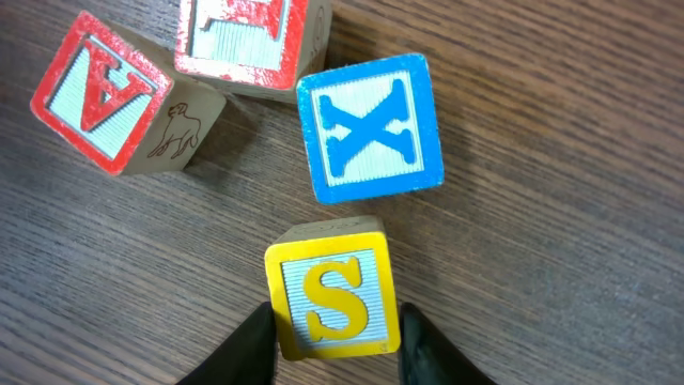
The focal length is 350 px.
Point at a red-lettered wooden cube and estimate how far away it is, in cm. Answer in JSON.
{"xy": [252, 42], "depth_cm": 7.9}
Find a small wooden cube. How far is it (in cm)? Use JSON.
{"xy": [367, 102], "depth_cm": 7.8}
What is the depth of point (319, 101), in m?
0.08
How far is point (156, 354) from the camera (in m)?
0.13
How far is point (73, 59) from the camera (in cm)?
8.4
